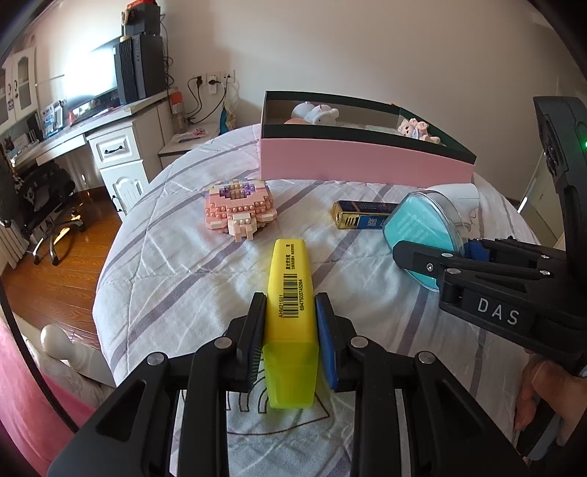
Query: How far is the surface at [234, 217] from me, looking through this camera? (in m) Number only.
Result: 0.148
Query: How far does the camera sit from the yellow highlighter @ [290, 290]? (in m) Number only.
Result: 0.116
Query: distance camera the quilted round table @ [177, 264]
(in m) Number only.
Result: 0.138
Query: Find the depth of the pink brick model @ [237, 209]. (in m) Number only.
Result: 0.152
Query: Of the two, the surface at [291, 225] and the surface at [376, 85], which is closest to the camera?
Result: surface at [291, 225]
